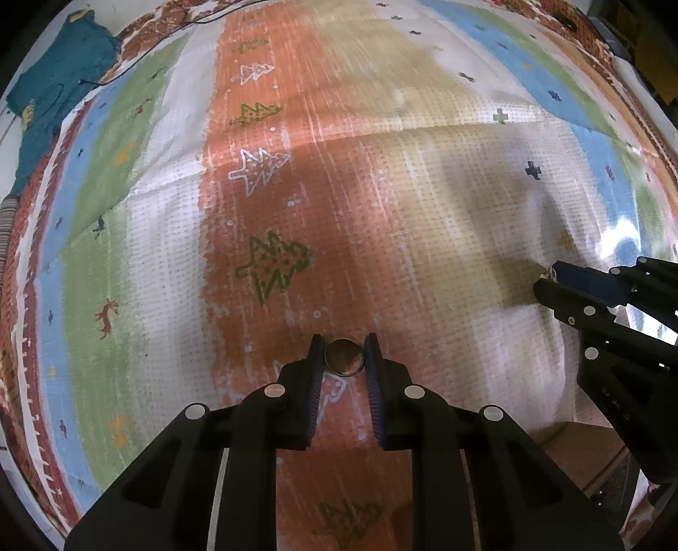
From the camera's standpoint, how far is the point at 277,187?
5.65 inches

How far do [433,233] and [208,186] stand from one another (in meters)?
0.142

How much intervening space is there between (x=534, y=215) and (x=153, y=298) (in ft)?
0.816

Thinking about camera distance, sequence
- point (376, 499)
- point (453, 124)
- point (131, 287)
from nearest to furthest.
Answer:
point (376, 499), point (131, 287), point (453, 124)

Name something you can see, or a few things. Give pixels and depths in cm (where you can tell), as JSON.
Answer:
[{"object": "brown box", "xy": [589, 454]}, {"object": "striped rug", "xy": [381, 169], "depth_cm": 14.4}, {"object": "plain ring", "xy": [344, 357]}, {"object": "ornate ring", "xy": [551, 271]}, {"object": "thin black cable", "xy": [203, 21]}]

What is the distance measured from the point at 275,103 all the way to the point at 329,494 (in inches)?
10.17

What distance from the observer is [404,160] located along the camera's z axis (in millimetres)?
146

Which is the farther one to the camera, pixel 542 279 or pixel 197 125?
pixel 197 125

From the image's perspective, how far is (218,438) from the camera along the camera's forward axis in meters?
0.060

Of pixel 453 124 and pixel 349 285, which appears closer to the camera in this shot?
pixel 349 285

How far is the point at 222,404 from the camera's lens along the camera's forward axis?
0.369ft

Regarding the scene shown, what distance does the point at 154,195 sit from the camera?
144mm

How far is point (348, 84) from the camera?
16.5 centimetres

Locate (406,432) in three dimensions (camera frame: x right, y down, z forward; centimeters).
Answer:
(1.7, 4.2, 6.2)

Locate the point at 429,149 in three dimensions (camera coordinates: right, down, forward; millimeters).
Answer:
(55, -84, 147)

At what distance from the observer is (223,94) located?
170 millimetres

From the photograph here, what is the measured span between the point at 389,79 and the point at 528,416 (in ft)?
0.857

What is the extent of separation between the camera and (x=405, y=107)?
157 millimetres
